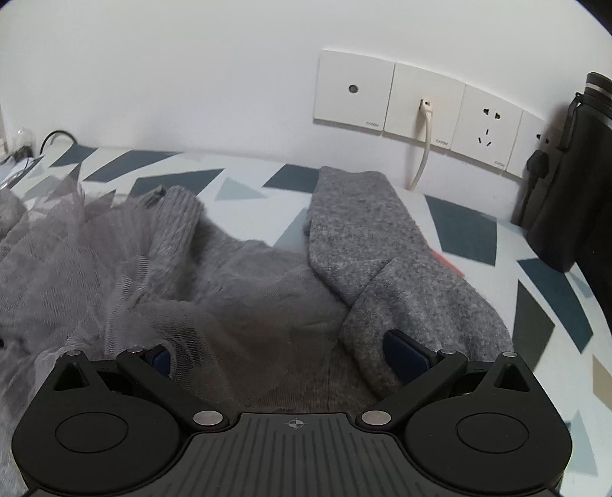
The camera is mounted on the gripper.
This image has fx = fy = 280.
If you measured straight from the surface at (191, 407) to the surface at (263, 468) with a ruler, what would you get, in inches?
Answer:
1.1 in
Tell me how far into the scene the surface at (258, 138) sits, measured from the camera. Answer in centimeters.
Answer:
35.9 cm
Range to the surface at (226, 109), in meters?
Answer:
0.341 m
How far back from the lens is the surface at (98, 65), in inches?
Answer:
12.4 in
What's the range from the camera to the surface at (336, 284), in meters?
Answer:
0.161 m
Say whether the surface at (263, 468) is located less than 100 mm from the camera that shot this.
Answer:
yes
